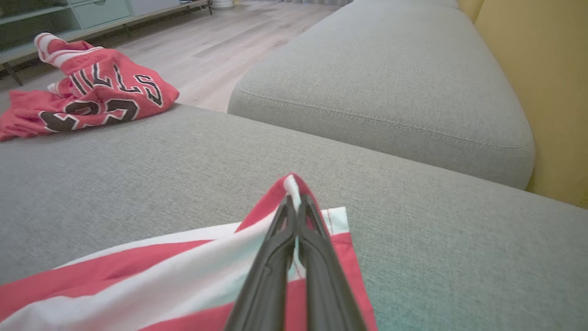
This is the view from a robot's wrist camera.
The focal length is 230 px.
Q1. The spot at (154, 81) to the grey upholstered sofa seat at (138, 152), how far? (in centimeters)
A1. roughly 14.5cm

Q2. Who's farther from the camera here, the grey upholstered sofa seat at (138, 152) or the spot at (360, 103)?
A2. I'd go with the spot at (360, 103).

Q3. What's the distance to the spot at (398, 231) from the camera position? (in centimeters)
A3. It's roughly 16.2cm from the lens.

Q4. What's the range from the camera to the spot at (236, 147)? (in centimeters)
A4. Looks like 24.2cm.

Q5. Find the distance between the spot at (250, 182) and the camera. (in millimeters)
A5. The spot at (250, 182) sits about 198mm away.

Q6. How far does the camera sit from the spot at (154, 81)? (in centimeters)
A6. The spot at (154, 81) sits about 31.6cm away.

